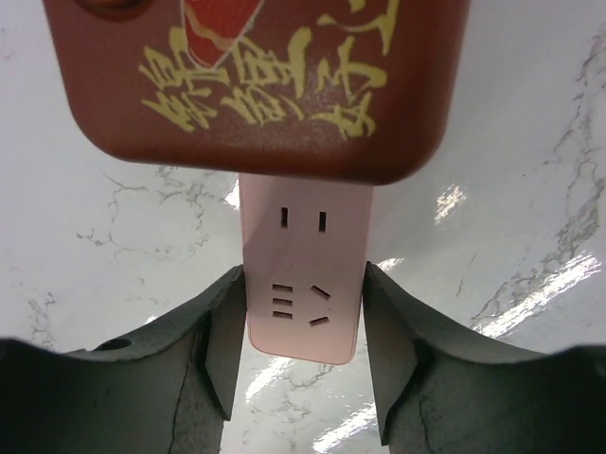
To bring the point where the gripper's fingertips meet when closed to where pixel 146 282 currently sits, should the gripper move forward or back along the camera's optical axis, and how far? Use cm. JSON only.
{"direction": "forward", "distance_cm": 3.8}

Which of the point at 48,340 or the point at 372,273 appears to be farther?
the point at 48,340

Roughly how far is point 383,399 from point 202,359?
0.201ft

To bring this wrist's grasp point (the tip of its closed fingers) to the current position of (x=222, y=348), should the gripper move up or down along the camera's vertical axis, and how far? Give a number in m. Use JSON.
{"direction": "down", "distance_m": 0.018}

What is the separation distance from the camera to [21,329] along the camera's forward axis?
0.742 ft

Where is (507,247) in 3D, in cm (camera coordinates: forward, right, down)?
(14.3, 7.7, 0.7)

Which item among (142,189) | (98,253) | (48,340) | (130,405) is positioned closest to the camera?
(130,405)

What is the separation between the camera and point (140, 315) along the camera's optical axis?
0.199m

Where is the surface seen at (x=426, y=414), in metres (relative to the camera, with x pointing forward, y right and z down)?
(0.076, 0.024, 0.039)

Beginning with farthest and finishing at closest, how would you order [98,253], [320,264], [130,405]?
[98,253] → [320,264] → [130,405]

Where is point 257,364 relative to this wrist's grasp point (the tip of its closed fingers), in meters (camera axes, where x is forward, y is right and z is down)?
(0.050, -0.026, 0.055)

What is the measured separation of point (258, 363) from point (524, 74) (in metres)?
0.175

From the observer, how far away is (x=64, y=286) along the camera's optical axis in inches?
7.89

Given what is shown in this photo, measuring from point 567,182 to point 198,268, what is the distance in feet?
0.506

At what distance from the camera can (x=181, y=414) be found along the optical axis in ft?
0.254

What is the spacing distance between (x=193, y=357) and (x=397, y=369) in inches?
2.11

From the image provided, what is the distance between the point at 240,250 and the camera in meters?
0.167

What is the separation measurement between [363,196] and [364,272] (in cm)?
2.9

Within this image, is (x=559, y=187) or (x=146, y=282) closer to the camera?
(x=559, y=187)

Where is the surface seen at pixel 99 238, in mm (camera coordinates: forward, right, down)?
(180, -102, 5)

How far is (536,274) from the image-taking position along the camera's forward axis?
0.477ft

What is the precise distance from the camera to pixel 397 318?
99 mm

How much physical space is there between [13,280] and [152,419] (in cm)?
19.8

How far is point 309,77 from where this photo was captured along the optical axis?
46mm

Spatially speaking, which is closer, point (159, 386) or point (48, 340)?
point (159, 386)

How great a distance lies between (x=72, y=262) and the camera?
191 mm

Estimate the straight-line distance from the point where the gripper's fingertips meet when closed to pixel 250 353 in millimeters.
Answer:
73
